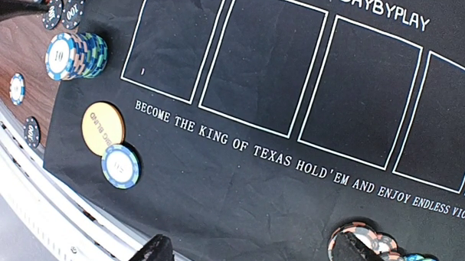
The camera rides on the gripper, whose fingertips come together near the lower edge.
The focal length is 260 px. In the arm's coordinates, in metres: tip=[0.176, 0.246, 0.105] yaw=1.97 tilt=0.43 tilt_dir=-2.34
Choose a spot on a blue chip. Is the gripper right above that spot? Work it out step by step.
Blue chip: pixel (119, 161)
Spot straight below the gripper: (274, 181)
Error right in the image ≈ -0.130 m
Error up in the image ≈ 0.010 m
Image right, in the arm's axes = (cos(yaw), sin(yaw)) = (cos(1.97), sin(1.97)) = (-0.389, 0.921)
Image up, in the arm's axes = (-sin(yaw), cos(yaw)) = (-0.921, -0.389)
Move = error right × image right + error up × image up = -0.130 × (-0.389, 0.921) + 0.010 × (-0.921, -0.389) = (0.041, -0.124) m
Goal = tip + move = (0.176, 0.246) + (0.041, -0.124) = (0.217, 0.122) m
Distance to move = √(0.041² + (-0.124)²) = 0.131 m
Lined up (within 0.02 m)? 0.131 ≥ 0.02, so no
